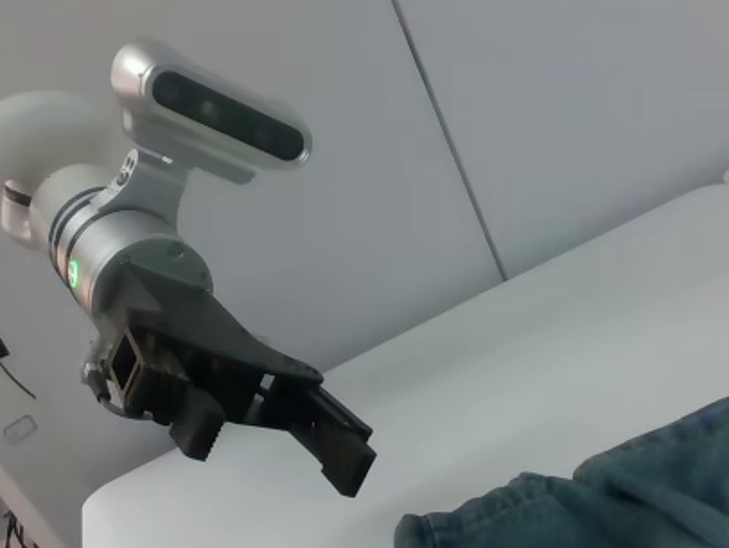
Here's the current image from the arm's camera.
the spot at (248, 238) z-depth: 880 millimeters
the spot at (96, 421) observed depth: 882 millimeters
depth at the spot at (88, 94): 821 millimeters
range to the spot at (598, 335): 742 millimeters
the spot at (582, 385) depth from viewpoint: 682 millimeters
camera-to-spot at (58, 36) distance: 808 millimeters
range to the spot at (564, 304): 821 millimeters
